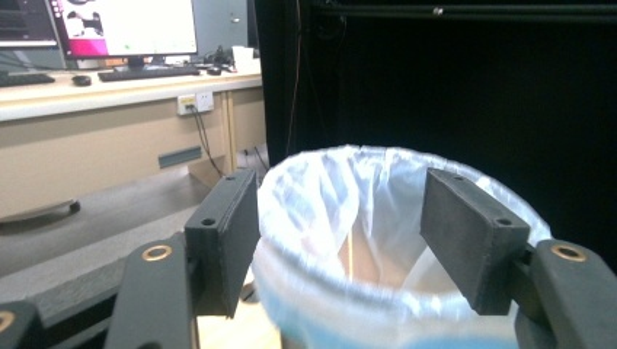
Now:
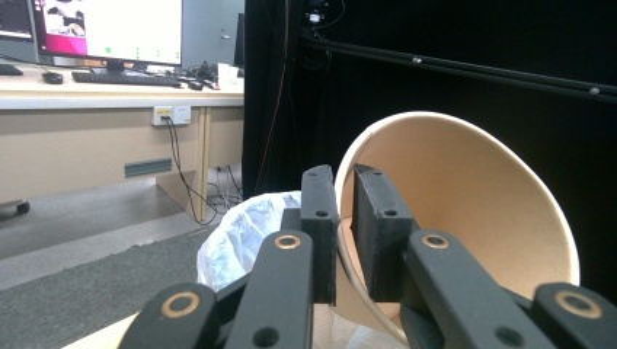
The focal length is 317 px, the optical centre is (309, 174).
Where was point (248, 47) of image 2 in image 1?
[260, 25]
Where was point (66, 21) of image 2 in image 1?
[85, 23]
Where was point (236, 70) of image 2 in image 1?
[251, 51]
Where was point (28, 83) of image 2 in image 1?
[61, 88]
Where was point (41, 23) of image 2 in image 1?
[63, 29]
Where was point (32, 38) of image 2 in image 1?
[57, 45]
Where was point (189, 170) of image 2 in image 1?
[219, 156]
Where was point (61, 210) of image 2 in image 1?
[107, 205]
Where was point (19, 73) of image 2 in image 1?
[51, 80]
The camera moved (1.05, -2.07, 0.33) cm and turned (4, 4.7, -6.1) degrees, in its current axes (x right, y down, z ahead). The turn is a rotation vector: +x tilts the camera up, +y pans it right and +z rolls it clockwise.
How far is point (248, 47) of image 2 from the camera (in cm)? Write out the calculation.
In image 1: (260, 25)
Lens distortion: small
Without the rotation = (260, 25) rotated by (-4, -4.7, 6.1) degrees = (250, 44)
Disparity in y = 44 - 47 = -3 px, too small to triangulate
Depth ≈ 127.8 cm
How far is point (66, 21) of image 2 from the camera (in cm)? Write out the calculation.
In image 1: (85, 23)
Lens distortion: small
Without the rotation = (85, 23) rotated by (-4, -4.7, 6.1) degrees = (69, 16)
Disparity in y = 16 - 21 = -5 px, too small to triangulate
Depth ≈ 134.0 cm
